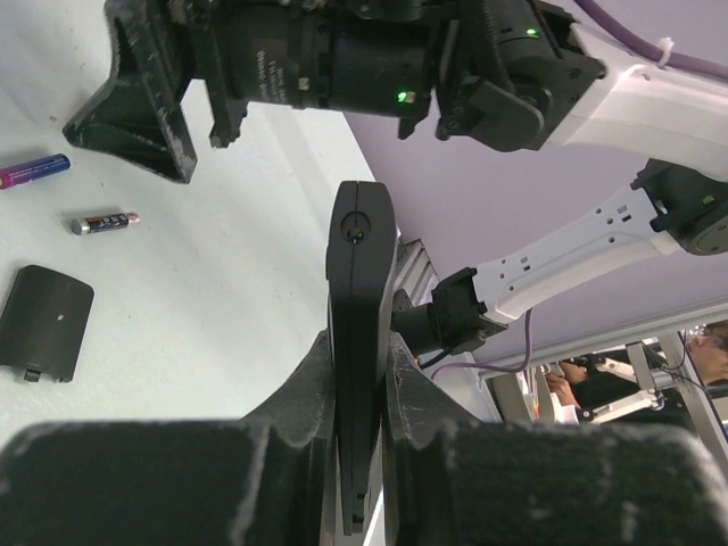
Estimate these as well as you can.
Is distance camera to the surface at [364, 339] smaller than 4.5 inches?
=> yes
the surface at [33, 18] or the surface at [440, 197] nearer to camera
=> the surface at [33, 18]
nearer the camera? the surface at [686, 189] or the surface at [154, 140]
=> the surface at [154, 140]
Given the surface at [516, 142] and the surface at [484, 404], return the one closer to the camera.
=> the surface at [516, 142]
Find the real distance, not the image one, between the surface at [364, 339] and the surface at [440, 197].
=> approximately 29.9 inches
